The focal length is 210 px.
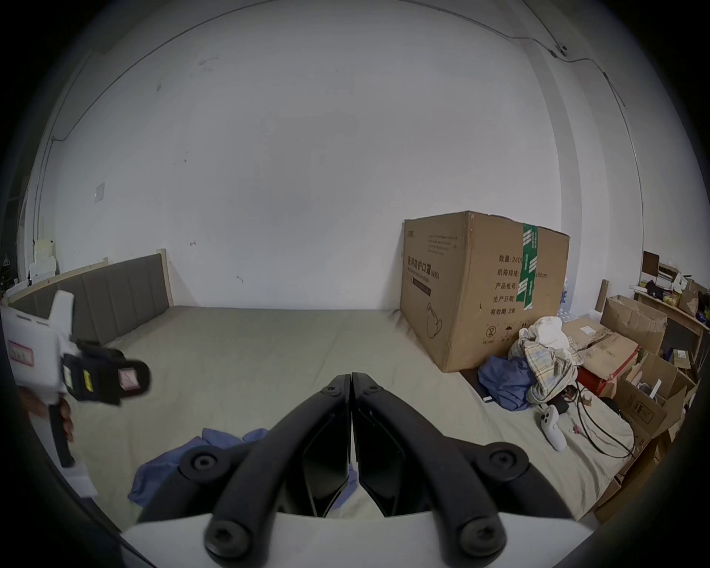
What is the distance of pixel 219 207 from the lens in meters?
0.996

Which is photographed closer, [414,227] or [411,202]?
[414,227]

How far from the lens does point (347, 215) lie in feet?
3.502

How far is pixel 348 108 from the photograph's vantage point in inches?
35.62

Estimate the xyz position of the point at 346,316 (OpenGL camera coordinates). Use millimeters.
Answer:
(-45, -160, -1058)

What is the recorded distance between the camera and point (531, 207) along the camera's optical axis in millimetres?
1094

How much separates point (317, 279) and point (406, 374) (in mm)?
715

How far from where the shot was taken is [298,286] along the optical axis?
1139 millimetres

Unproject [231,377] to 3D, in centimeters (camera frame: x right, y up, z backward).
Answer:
(-37.8, -28.4, -53.3)

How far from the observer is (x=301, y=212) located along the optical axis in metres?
1.046

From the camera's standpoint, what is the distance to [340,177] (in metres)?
1.013

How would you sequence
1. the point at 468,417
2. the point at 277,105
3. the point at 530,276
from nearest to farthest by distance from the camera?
the point at 468,417 → the point at 530,276 → the point at 277,105

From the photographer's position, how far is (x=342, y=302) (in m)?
1.178

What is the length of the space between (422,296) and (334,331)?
399 millimetres

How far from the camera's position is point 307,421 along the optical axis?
0.063 meters

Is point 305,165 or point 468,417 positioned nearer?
point 468,417

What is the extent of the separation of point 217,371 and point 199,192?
1.050 metres

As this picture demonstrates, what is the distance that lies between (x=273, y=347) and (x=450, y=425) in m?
0.641

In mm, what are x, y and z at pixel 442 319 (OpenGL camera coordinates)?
(290, -116, -657)

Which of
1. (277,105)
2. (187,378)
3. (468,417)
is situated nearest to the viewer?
(468,417)

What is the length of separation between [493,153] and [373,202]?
90.5cm

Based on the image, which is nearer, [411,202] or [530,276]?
[530,276]

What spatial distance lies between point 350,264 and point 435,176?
70.2 cm
